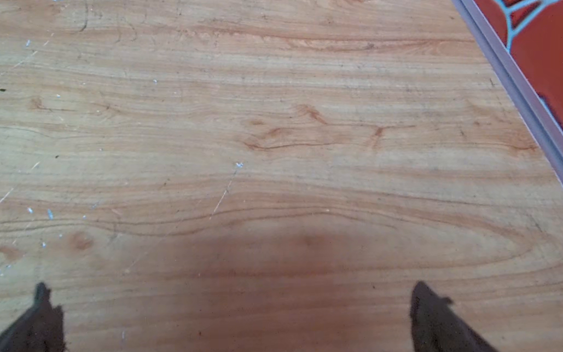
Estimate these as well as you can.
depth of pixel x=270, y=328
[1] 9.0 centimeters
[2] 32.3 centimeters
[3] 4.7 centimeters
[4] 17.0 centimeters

4

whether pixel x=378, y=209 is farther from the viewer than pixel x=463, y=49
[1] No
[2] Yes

1

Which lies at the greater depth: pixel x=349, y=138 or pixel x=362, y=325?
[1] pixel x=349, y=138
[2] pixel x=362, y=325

1

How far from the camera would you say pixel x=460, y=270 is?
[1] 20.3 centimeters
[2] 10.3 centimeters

1

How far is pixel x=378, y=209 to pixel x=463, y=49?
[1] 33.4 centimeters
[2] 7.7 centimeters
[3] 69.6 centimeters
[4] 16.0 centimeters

4

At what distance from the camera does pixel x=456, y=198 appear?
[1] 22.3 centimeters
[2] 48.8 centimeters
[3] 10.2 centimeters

1

